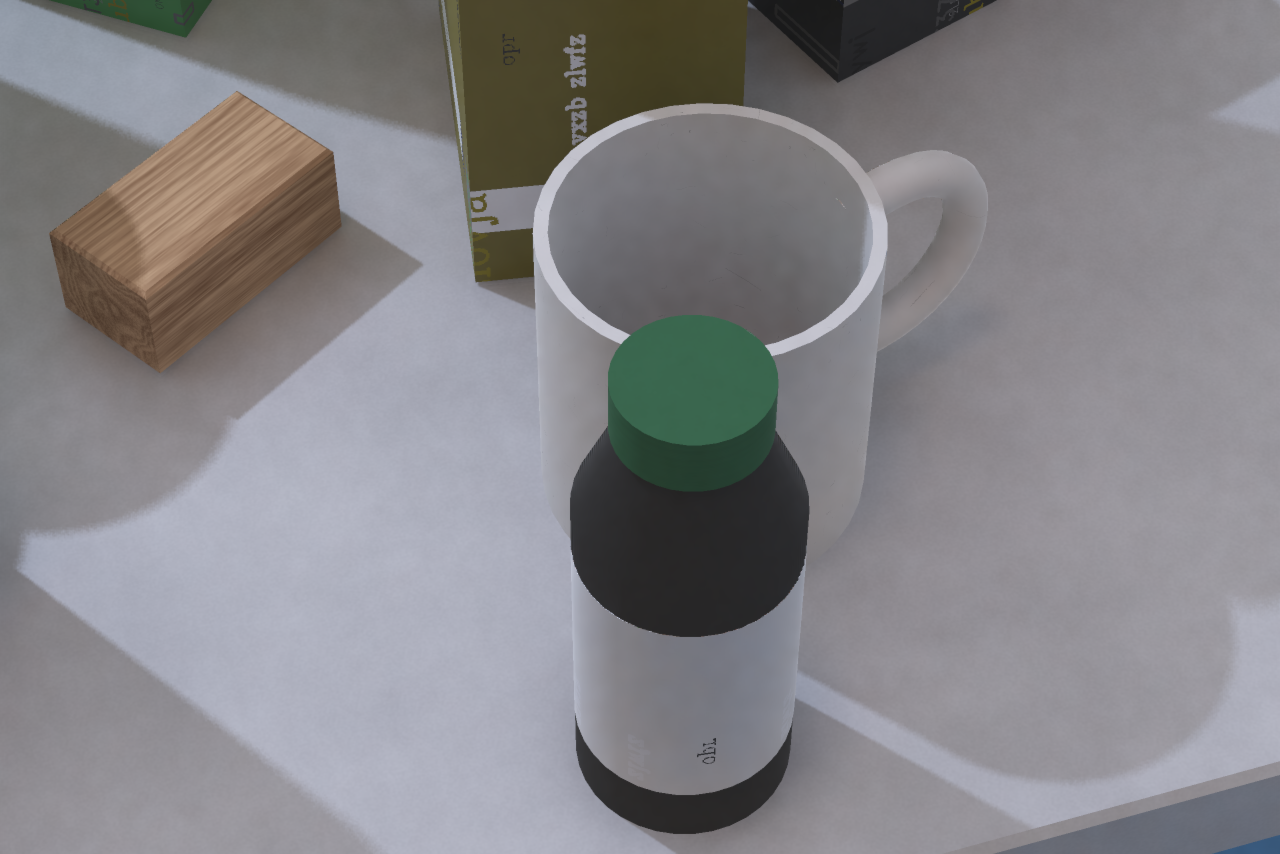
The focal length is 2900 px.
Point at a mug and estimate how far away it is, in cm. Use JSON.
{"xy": [743, 259], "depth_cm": 63.9}
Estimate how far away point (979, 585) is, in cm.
62.3
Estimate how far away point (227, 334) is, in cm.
66.8
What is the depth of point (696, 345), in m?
0.513
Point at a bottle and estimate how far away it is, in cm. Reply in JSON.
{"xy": [687, 581], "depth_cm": 52.0}
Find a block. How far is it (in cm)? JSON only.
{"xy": [197, 230], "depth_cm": 65.1}
